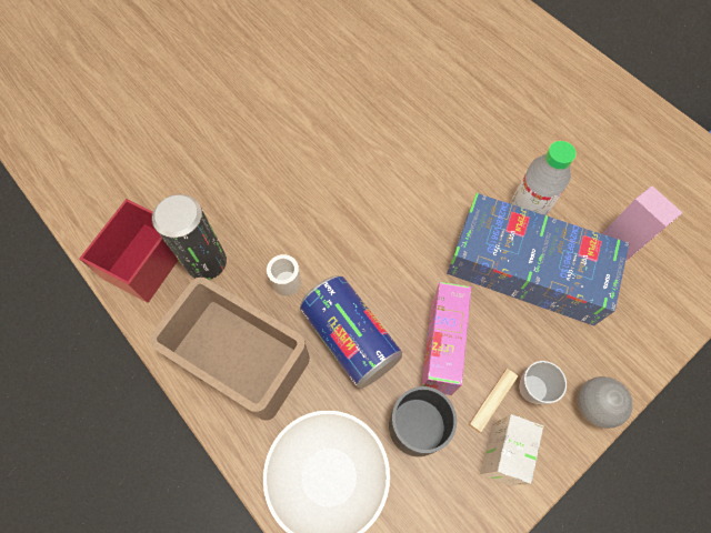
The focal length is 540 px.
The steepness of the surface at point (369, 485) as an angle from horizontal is 56 degrees.
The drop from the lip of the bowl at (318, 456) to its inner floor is 63 millimetres.
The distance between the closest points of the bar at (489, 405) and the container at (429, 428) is 26 millimetres.
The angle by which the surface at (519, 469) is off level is 0 degrees.
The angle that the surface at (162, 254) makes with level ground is 90 degrees.
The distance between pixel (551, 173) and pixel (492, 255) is 115 millimetres.
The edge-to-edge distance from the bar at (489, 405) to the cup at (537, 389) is 4 millimetres.
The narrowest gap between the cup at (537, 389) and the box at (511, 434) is 32 millimetres.
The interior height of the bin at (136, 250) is 62 millimetres.
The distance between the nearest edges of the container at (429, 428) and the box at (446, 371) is 9 millimetres.
